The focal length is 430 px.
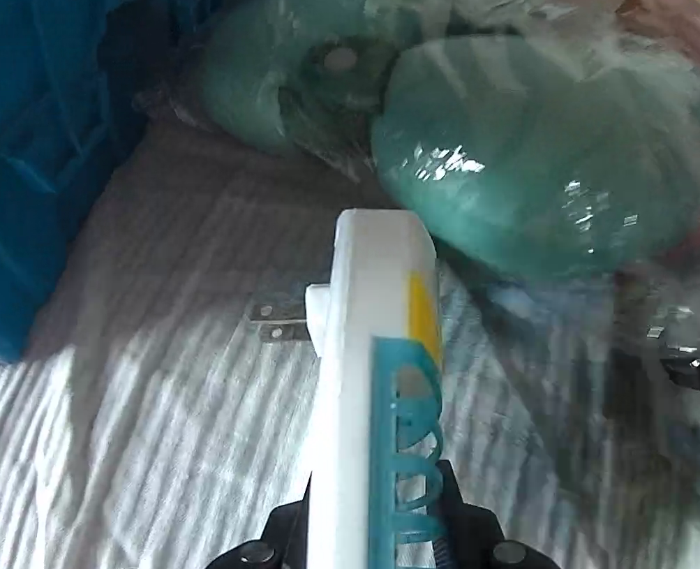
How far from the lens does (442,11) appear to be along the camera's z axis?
161 millimetres

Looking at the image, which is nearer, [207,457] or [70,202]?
[207,457]

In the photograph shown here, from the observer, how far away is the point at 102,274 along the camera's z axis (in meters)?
0.185

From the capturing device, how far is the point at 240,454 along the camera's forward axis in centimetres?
14.2

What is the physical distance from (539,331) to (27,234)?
23.1 centimetres

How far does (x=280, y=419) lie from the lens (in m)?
0.151

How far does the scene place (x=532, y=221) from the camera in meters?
0.119

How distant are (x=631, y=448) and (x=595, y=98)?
144mm

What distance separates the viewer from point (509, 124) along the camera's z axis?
0.119 metres

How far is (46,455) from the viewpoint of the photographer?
134 mm

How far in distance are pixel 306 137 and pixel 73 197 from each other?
11.9cm

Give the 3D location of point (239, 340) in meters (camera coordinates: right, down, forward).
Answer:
(-0.045, 0.022, 0.169)

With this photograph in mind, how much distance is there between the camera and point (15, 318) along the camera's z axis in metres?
0.149

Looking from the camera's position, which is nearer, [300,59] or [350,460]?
[350,460]

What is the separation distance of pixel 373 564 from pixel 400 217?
7.3 cm

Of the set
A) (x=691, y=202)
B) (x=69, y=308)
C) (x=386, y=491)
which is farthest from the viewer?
(x=69, y=308)

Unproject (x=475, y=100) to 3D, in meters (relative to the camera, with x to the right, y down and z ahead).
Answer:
(0.039, -0.060, 0.125)

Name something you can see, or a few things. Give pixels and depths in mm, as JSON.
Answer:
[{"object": "plug-in", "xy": [380, 447], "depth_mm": 69}, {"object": "bagged teal plush", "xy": [546, 168], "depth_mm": 114}]
